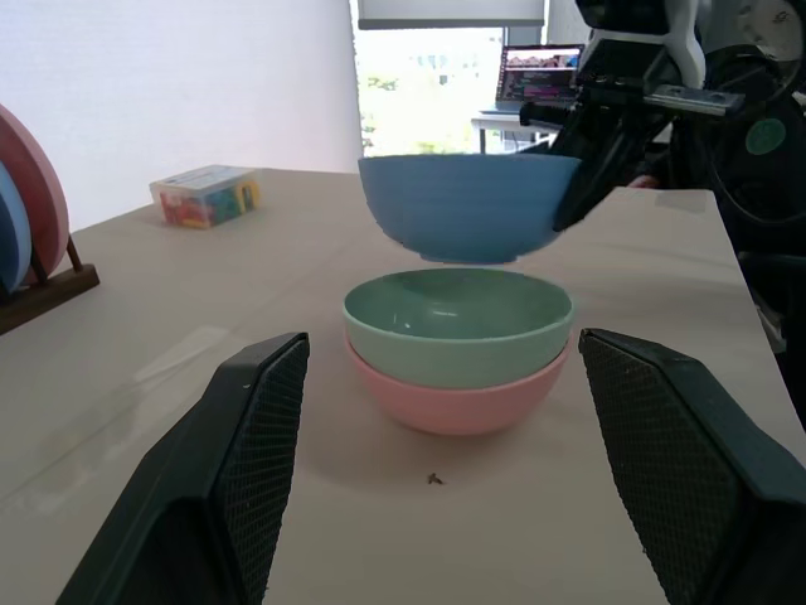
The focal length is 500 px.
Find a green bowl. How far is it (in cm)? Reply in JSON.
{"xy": [443, 328], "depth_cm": 34.0}
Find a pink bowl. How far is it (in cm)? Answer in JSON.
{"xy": [432, 410], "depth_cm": 24.8}
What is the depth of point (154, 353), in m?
0.398
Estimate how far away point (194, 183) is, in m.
0.672
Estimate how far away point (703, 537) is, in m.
0.063
